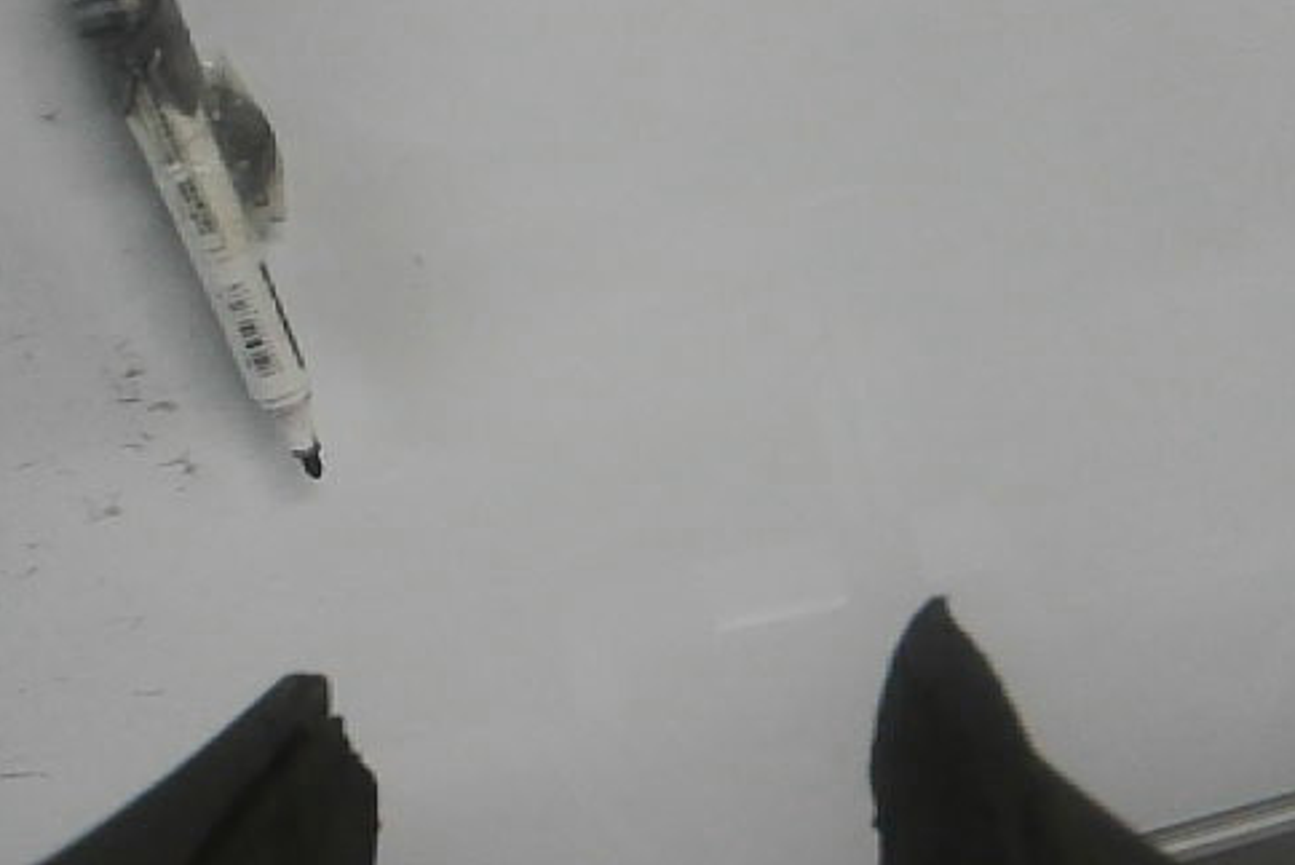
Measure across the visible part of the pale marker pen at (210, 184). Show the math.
Real span ≈ 2.8 cm
Endpoints: (167, 205), (274, 155)
Span in the image = √((274 - 167)² + (205 - 155)²) = 118 px
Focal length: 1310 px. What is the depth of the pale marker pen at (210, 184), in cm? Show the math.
Depth = focal length × real span / span in the image = 1310 × 2.8 / 118 = 31.1 cm
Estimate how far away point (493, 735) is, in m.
0.40
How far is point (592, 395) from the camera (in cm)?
35.5
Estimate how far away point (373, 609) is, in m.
0.37
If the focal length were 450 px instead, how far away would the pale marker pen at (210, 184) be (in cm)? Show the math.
Depth = focal length × real span / span in the image = 450 × 2.8 / 118 = 10.7 cm
